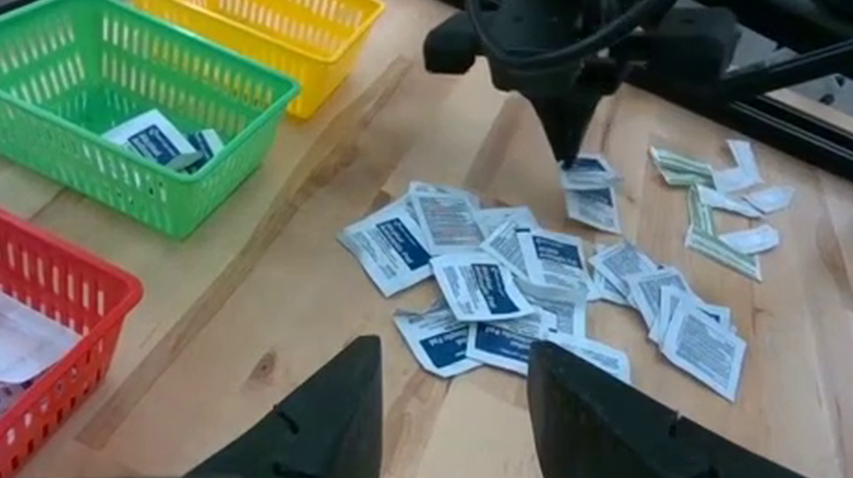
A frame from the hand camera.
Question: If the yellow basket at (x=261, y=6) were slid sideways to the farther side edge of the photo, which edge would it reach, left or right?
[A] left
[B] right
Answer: [B] right

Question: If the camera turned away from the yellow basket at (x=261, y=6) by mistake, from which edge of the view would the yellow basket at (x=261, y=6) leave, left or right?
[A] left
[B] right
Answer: [A] left

